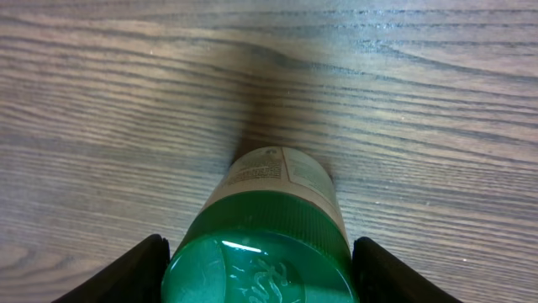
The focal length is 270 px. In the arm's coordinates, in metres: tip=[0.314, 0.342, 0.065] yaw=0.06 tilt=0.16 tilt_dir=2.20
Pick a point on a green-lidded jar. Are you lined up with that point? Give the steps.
Green-lidded jar: at (262, 253)
Where the gripper would land: (266, 250)
Gap right in the image ~ 0.001 m
Gap up in the image ~ 0.011 m
Image right, in the arm's axes = (cos(yaw), sin(yaw)) = (cos(0.06), sin(0.06)) = (0.998, 0.060)
Image up, in the arm's axes = (-sin(yaw), cos(yaw)) = (-0.060, 0.998)
Move = gap right * image right + gap up * image up = 0.001 * (0.998, 0.060) + 0.011 * (-0.060, 0.998) = (0.000, 0.011) m
New position = tip + move = (0.314, 0.342) + (0.000, 0.011) = (0.314, 0.353) m
Distance to move = sqrt(0.000**2 + 0.011**2) = 0.011 m
Lined up (within 0.02 m)? 0.011 < 0.02, so yes
